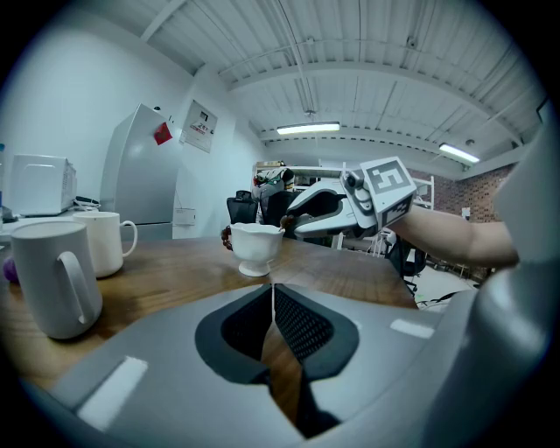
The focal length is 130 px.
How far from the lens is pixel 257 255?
0.231 metres

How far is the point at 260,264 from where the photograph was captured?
0.825 ft

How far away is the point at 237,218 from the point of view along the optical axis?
153.2cm

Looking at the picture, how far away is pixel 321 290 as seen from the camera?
0.227 metres

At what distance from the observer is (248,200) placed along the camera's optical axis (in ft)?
4.994

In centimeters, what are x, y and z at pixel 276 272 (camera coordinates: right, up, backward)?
(-0.9, -11.4, -29.0)

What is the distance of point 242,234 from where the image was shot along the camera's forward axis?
8.85 inches

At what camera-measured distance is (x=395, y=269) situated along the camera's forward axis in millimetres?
344

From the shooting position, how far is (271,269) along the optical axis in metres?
0.303

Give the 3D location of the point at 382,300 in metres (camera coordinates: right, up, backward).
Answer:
(0.188, -0.143, -0.185)

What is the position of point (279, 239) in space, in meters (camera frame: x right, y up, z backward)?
(-0.001, -0.031, -0.248)

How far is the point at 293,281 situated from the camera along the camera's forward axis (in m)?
0.259
